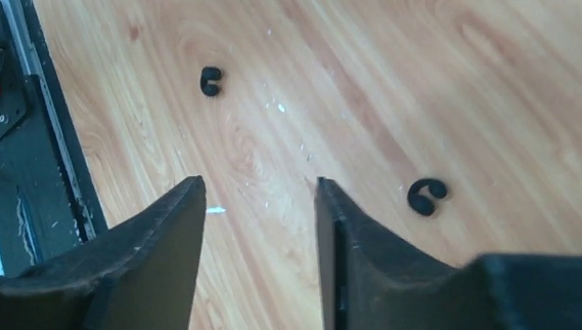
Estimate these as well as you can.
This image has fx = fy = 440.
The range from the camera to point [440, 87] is 310 mm.
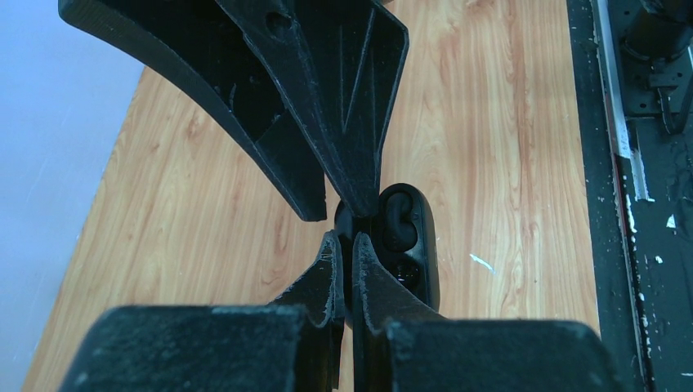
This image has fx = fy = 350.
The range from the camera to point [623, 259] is 367 mm.
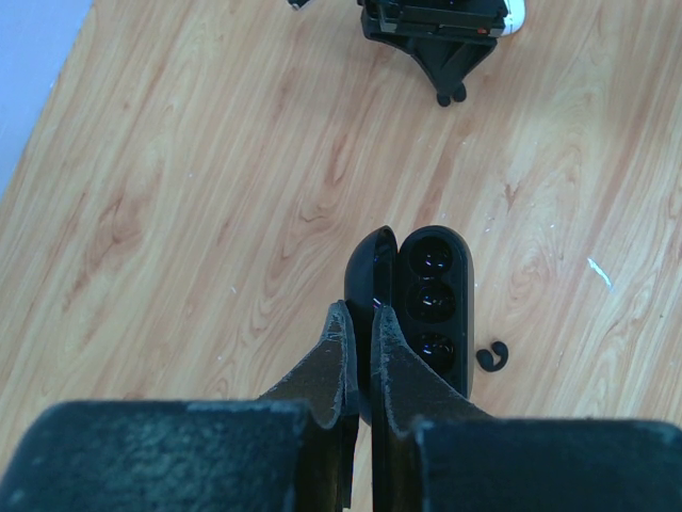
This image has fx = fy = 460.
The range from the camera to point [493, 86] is 412 mm.
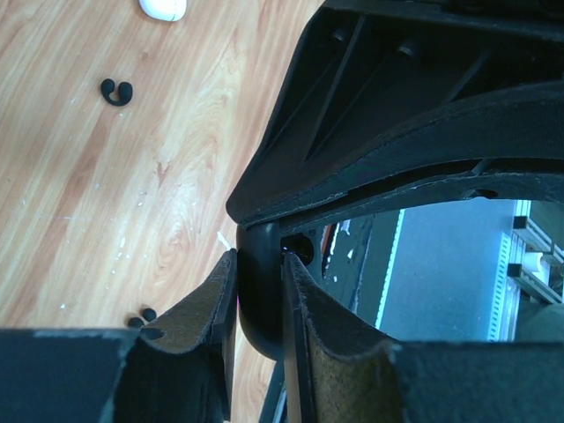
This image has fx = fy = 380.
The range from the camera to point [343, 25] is 123 mm.
